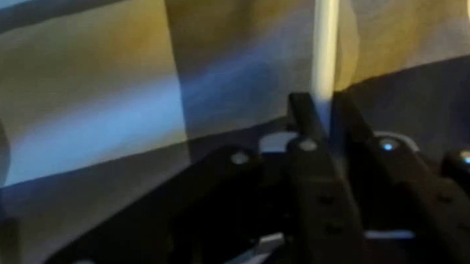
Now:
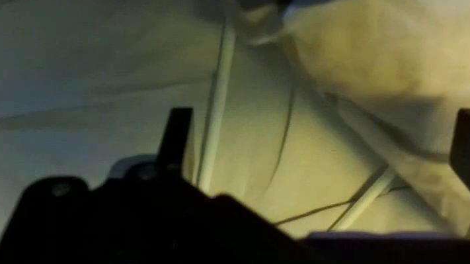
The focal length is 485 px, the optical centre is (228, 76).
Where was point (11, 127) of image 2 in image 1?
out of view
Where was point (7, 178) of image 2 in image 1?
out of view
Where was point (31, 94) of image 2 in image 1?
out of view
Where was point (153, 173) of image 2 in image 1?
on the gripper
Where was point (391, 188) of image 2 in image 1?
out of view
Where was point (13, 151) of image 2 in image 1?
out of view
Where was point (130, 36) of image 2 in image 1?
out of view
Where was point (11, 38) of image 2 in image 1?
out of view
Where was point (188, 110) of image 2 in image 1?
on the gripper
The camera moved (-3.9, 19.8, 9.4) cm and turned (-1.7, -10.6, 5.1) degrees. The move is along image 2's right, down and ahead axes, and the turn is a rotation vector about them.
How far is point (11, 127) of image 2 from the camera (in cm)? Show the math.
Same point in image 1: out of view, so can't triangulate
Depth ≈ 29.8 cm
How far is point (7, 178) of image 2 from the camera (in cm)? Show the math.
Same point in image 1: out of view, so can't triangulate
Depth ≈ 31.3 cm
